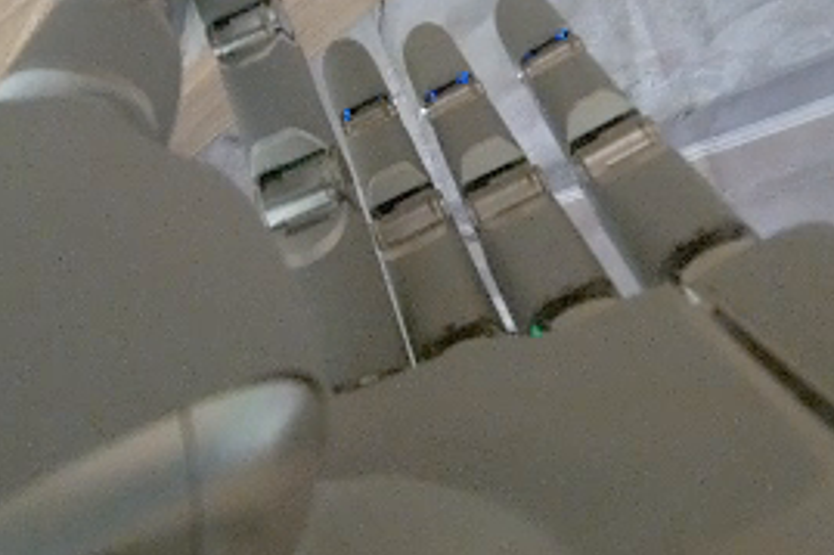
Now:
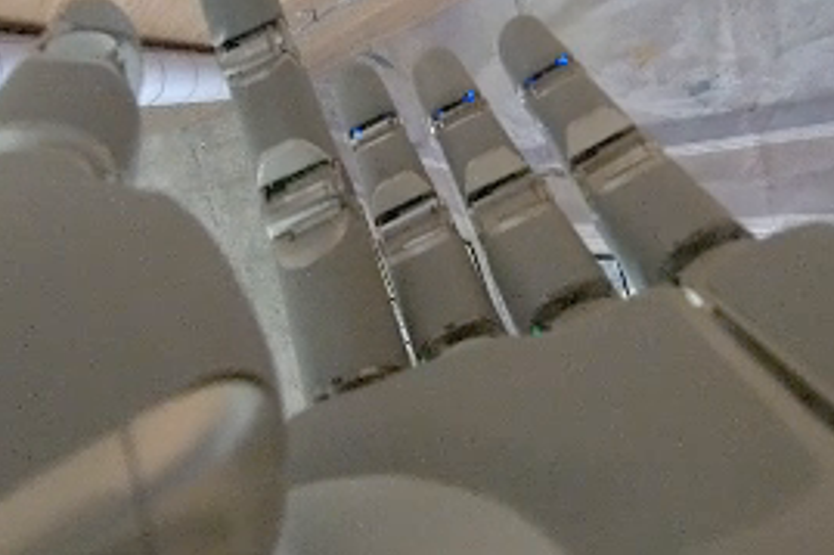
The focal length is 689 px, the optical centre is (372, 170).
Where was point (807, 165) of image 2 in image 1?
[772, 169]
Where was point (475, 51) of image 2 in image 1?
hidden
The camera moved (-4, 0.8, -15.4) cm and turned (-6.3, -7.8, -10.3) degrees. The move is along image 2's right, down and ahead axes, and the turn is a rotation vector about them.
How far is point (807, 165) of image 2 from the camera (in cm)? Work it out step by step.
Match in image 1: (772, 169)
Lens distortion: small
Without the rotation = (772, 169) rotated by (6.3, 7.8, 10.3) degrees = (909, 177)
Parallax in x = 909 - 807 = 102 px
Pixels from centre = 909 - 372 = 537 px
Depth = (focal length * move right - pixels from centre * move ahead) / parallax = (689 * (-4) - 537 * (-15.4)) / 102 = (-2756 - (-8269.8)) / 102 = 5513.8 / 102 = 54.1 cm
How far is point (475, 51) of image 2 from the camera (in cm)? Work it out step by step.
Match in image 1: hidden, so can't triangulate
Estimated depth ≈ 80.6 cm
